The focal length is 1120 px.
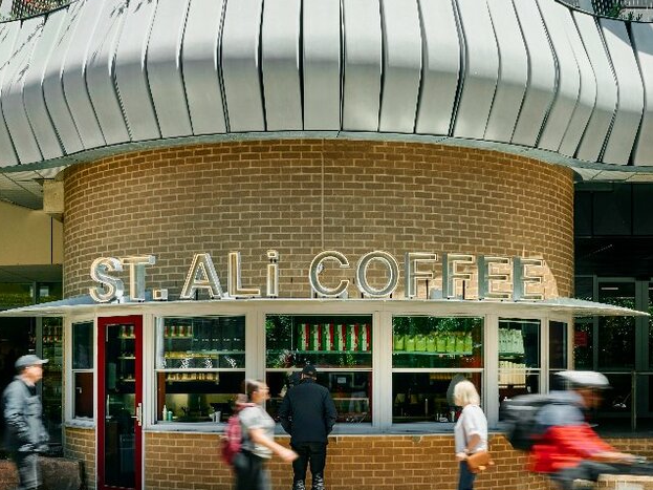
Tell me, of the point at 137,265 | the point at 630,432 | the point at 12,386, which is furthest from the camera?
the point at 630,432

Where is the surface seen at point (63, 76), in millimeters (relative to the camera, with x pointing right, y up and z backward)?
(-3255, 2088, -13885)

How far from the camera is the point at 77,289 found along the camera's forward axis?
1523 cm

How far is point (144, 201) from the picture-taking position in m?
14.2

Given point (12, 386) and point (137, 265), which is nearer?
point (12, 386)

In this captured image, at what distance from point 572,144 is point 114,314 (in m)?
6.20

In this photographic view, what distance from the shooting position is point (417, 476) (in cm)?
1338

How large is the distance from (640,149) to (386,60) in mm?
4102

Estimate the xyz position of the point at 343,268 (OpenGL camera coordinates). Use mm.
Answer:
(200, -275, -13424)

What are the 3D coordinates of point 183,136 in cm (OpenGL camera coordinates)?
(-170, 129, -1343)

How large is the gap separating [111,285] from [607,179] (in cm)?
739

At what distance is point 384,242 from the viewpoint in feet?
44.4

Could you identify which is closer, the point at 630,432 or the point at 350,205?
the point at 350,205

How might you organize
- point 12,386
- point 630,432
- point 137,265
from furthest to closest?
point 630,432 > point 137,265 > point 12,386

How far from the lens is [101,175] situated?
14.7 m

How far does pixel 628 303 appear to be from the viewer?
23.1 m

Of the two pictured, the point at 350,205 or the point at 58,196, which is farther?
the point at 58,196

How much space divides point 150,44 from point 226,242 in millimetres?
2523

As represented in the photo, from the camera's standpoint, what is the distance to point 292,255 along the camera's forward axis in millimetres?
13483

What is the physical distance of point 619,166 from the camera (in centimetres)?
1506

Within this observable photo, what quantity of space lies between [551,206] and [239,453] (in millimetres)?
6207

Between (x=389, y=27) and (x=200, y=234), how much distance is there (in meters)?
3.38

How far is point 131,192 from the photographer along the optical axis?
14283mm
